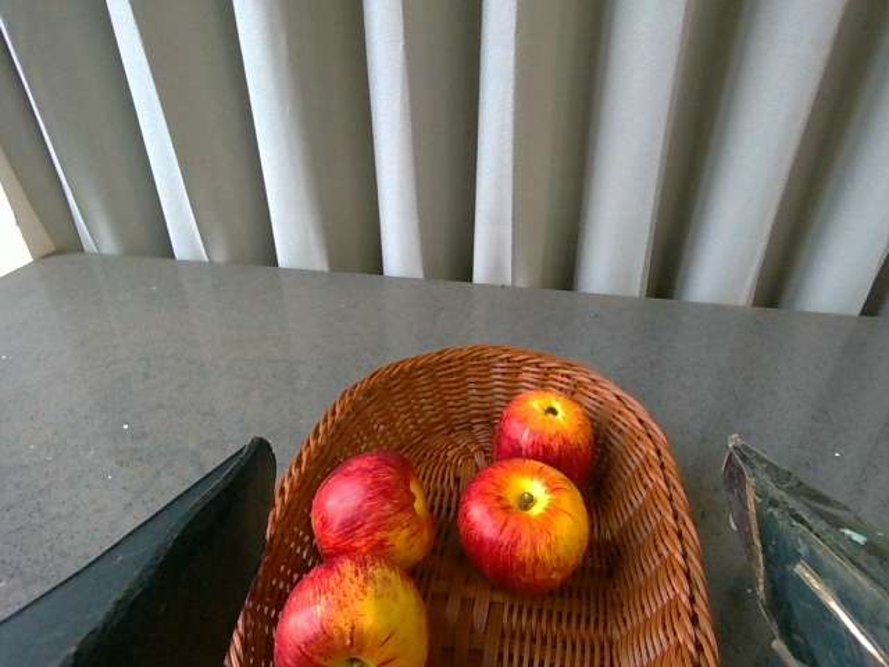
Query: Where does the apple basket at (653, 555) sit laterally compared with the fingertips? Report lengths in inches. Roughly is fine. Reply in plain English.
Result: The lateral move that lines the hand up with the apple basket at (653, 555) is 4 in right.
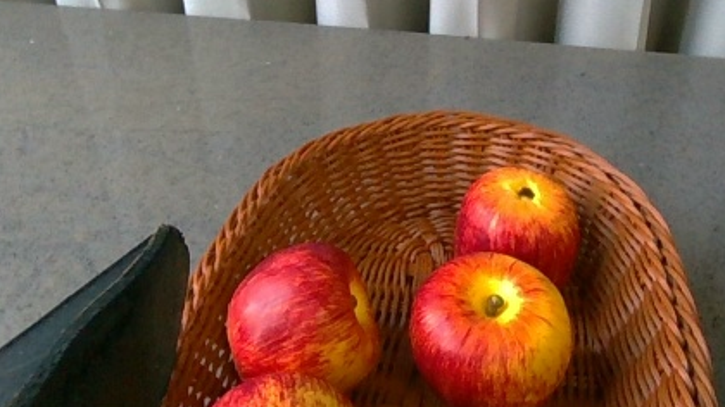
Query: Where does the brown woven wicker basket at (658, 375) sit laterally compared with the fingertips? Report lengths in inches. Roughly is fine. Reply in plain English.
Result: The lateral move that lines the hand up with the brown woven wicker basket at (658, 375) is 4 in right.
